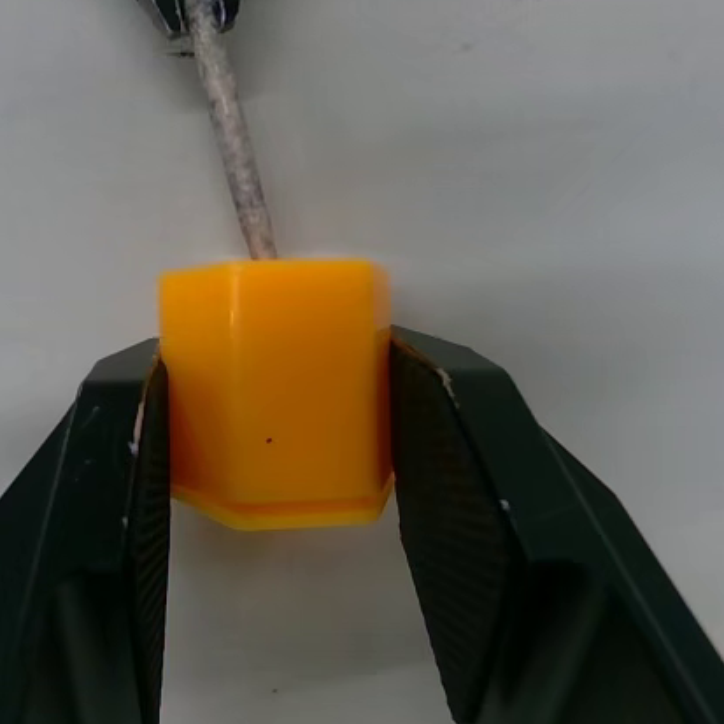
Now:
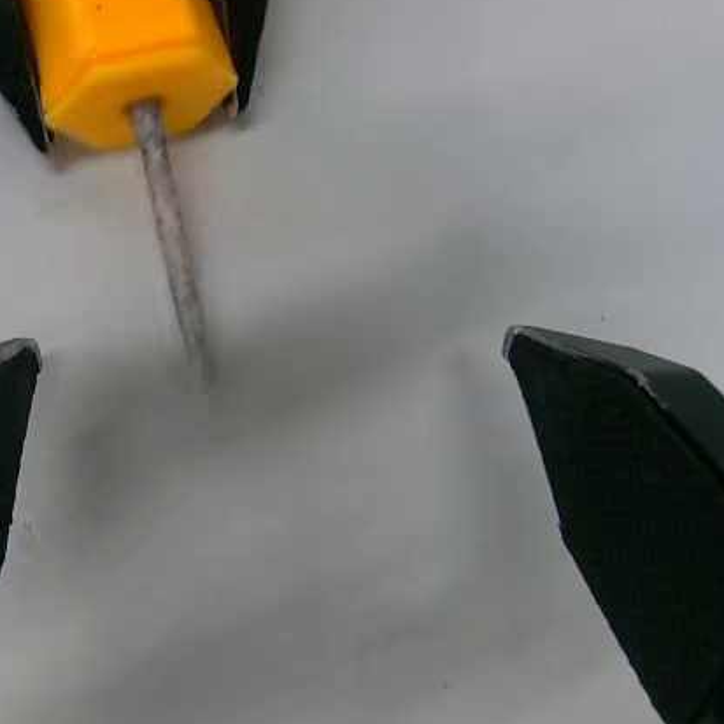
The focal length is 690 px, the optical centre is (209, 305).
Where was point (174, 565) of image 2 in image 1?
out of view
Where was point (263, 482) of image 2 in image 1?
out of view
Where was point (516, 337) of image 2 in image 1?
on the gripper
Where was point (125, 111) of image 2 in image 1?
moved
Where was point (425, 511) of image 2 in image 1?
out of view
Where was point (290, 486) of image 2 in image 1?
out of view
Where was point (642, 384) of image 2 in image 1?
on the gripper
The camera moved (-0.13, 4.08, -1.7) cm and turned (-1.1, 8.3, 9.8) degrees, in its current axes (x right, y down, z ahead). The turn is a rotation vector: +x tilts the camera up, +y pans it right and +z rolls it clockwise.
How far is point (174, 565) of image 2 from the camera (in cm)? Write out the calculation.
Match in image 1: out of view, so can't triangulate
Estimated depth: about 10.9 cm
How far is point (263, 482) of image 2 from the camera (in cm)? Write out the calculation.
Match in image 1: out of view, so can't triangulate
Estimated depth: about 11.4 cm
